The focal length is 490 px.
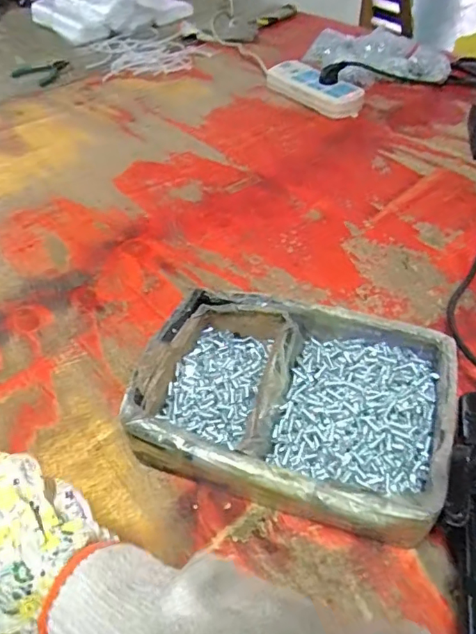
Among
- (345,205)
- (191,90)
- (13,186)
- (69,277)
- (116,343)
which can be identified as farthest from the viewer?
(191,90)

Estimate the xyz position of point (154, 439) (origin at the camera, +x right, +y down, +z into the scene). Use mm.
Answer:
(-65, 95, 383)

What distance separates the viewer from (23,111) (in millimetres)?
895

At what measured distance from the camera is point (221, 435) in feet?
1.37

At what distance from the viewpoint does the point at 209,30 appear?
1138 mm

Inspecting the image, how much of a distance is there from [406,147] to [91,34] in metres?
0.80

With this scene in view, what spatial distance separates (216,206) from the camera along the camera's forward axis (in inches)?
26.73

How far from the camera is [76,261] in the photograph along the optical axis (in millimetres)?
613

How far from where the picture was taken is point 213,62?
1039mm

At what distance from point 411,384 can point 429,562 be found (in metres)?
0.14

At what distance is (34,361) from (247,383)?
23.1 cm

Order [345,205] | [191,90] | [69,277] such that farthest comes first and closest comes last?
[191,90], [345,205], [69,277]

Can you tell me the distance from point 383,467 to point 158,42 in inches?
42.05

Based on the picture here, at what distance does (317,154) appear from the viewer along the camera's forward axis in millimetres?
756

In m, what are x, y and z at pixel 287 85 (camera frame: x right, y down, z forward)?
(0.090, -0.425, 0.903)

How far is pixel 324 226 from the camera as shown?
63.5 cm

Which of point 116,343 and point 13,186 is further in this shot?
point 13,186

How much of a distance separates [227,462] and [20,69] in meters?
1.01

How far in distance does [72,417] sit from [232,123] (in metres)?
0.59

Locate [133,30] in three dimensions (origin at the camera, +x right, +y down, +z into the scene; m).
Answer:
(-0.242, -0.665, 1.143)

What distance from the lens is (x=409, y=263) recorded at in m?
0.59

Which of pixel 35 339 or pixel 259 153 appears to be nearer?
pixel 35 339

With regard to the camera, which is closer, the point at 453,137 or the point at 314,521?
the point at 314,521
